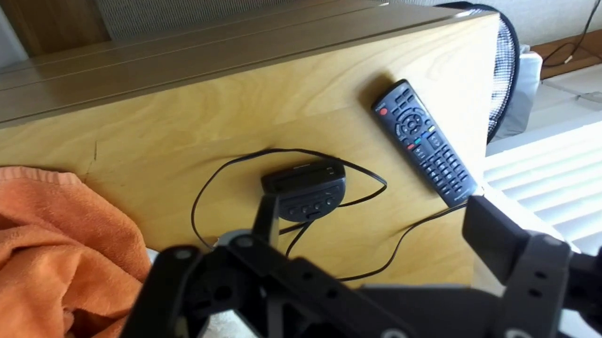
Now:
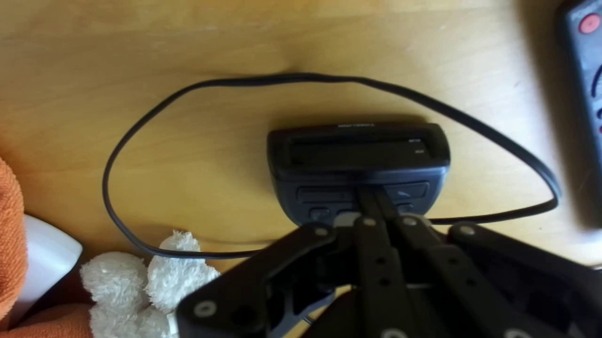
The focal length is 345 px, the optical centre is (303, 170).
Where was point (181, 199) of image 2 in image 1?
[220, 220]
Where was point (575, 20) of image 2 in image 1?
[377, 111]
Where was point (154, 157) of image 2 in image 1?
[205, 201]
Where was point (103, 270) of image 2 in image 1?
hidden
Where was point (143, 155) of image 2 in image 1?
[199, 201]
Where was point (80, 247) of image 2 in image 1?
hidden
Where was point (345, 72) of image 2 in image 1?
[291, 144]
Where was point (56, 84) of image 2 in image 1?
[158, 176]
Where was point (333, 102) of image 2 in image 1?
[288, 157]
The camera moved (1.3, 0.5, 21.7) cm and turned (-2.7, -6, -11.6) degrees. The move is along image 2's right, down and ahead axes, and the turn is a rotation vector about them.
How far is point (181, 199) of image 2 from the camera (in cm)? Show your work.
In image 1: (220, 220)
Lens distortion: small
With the camera's turn undone = (220, 220) rotated by (2.7, 6, 11.6) degrees = (251, 189)
Parallax in x = 251 - 181 = 70 px
Pixels from centre = 251 - 303 = -52 px
Depth = (focal length * move right - pixels from centre * move ahead) / parallax = (345 * 1.3 - (-52) * 21.7) / 70 = (448.5 - (-1128.4)) / 70 = 1576.9 / 70 = 22.5 cm
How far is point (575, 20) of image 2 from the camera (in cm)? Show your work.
In image 1: (377, 111)
Lens distortion: small
With the camera's turn undone = (377, 111) rotated by (2.7, 6, 11.6) degrees = (429, 113)
Parallax in x = 429 - 575 = -146 px
Pixels from centre = 429 - 303 = 126 px
Depth = (focal length * move right - pixels from centre * move ahead) / parallax = (345 * 1.3 - 126 * 21.7) / (-146) = (448.5 - 2734.2) / (-146) = -2285.7 / (-146) = 15.7 cm
